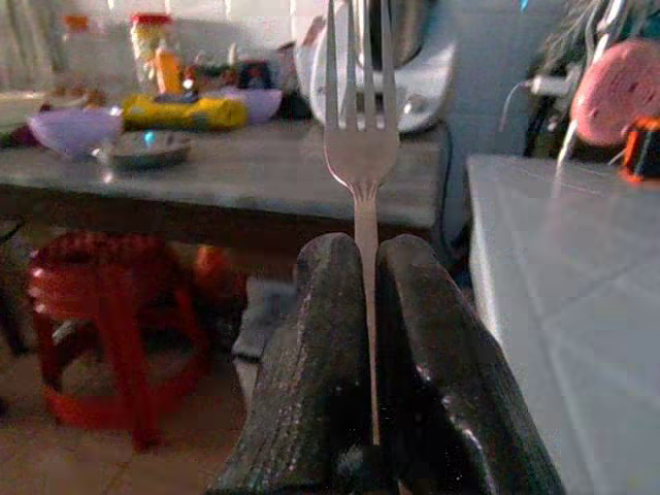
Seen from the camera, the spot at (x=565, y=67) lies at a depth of 80.5 centimeters.
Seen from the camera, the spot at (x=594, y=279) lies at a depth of 33.1 centimeters.
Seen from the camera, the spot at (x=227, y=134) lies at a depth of 86.5 centimeters.
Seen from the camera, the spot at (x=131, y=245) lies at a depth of 94.9 centimeters.
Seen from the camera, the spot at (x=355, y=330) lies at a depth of 6.3 centimeters.
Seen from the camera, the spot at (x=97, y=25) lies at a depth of 116.6 centimeters.
